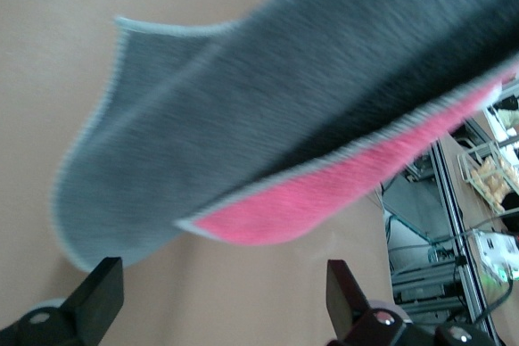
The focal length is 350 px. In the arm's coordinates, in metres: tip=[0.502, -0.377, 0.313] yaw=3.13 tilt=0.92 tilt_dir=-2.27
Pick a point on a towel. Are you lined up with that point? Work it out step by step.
Towel: pixel (234, 132)
Spot straight below the gripper: (53, 321)
Error right in the image ≈ -0.035 m (measured in the arm's xy plane; from this camera angle, the point appears right of the landing spot)
Error up in the image ≈ 0.034 m
Image right, in the arm's axes = (cos(yaw), sin(yaw)) = (cos(3.13), sin(3.13)) = (-1.000, 0.012)
Image up, in the arm's axes = (-sin(yaw), cos(yaw)) = (-0.012, -1.000)
Move = error right × image right + error up × image up = -0.035 × (-1.000, 0.012) + 0.034 × (-0.012, -1.000) = (0.035, -0.034) m
Goal = tip + move = (0.502, -0.377) + (0.035, -0.034) = (0.537, -0.411) m
Length of the move = √(0.035² + (-0.034)²) = 0.049 m
Lined up (within 0.02 m)? 0.049 ≥ 0.02, so no
